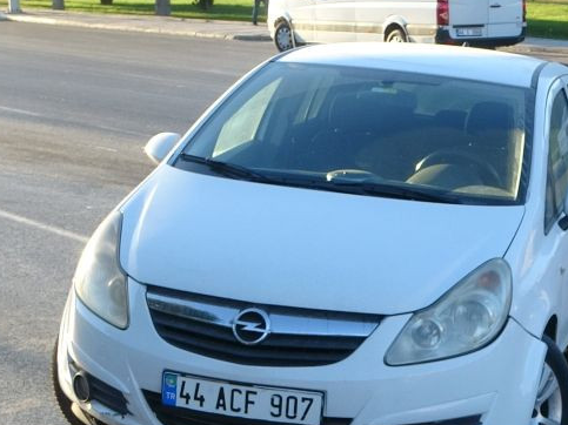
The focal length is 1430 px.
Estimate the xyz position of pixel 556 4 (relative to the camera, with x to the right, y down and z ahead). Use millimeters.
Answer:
(10377, -7973, 54076)

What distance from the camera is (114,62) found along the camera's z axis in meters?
27.7

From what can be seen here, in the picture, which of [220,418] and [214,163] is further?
[214,163]

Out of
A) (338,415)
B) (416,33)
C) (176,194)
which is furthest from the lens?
(416,33)

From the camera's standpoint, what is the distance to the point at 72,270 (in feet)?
28.9

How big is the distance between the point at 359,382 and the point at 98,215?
21.1ft

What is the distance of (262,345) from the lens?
4.56 meters

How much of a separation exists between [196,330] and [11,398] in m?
1.95

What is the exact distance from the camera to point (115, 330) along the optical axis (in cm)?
484

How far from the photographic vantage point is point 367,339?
452cm

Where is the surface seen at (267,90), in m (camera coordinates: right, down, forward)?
(-0.07, -0.53, 6.31)

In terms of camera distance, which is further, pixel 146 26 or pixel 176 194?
pixel 146 26

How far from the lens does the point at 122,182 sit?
12.4m

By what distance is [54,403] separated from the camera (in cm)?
622

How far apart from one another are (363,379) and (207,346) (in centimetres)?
53

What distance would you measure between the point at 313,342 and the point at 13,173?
8.83 m

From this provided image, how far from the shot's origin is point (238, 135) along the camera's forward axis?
6.04 m

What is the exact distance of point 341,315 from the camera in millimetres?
4559

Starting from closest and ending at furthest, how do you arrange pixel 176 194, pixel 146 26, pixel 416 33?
pixel 176 194
pixel 416 33
pixel 146 26

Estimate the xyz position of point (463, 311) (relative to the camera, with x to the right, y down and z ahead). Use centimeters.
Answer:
(59, 33, 468)

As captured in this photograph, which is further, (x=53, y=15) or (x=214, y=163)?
(x=53, y=15)

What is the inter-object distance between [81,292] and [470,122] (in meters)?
1.78

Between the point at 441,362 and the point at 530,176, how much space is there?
122 centimetres
